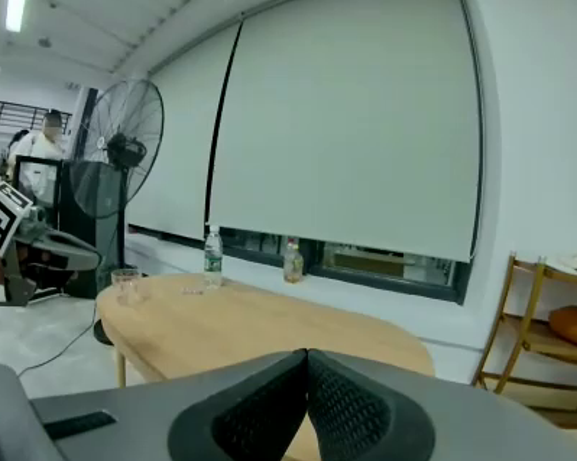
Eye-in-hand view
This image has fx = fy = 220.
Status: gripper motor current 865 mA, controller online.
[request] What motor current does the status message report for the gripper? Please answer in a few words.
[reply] 865 mA
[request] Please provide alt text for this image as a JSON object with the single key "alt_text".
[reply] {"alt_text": "A wooden table stands beside a window with lowered pale blinds, viewed from behind a dark robotic gripper."}
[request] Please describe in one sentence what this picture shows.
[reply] The picture shows a white-walled room with a light wooden table in front of a window with pale blinds lowered most of the way, a large black fan to the left, and a dark gripper in the foreground.
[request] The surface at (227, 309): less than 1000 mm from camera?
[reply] yes
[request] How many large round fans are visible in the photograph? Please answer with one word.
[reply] One
